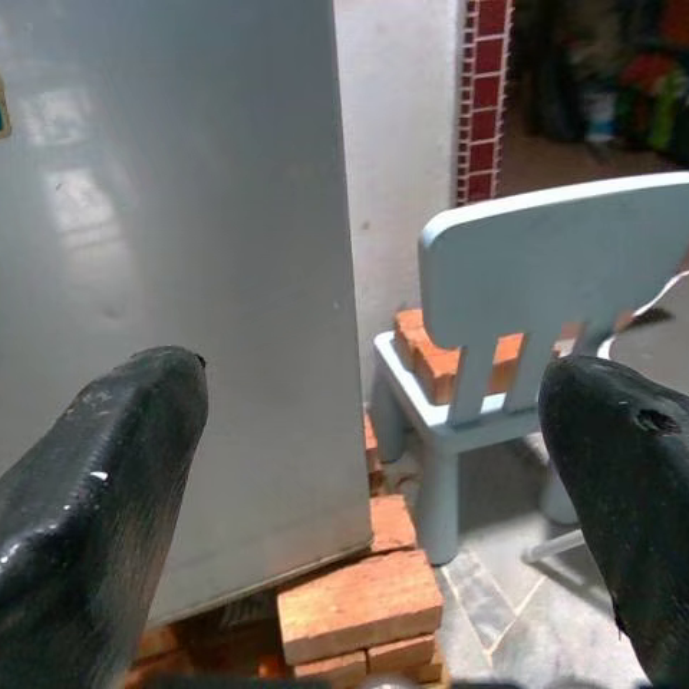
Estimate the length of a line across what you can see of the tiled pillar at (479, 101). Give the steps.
Physical span ≈ 6.9 cm
Endpoints: (458, 100), (502, 104)
Apparent span = √((502 - 458)² + (104 - 100)²) = 44 px
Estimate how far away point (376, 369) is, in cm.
105.6
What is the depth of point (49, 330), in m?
0.484
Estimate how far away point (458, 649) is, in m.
0.847
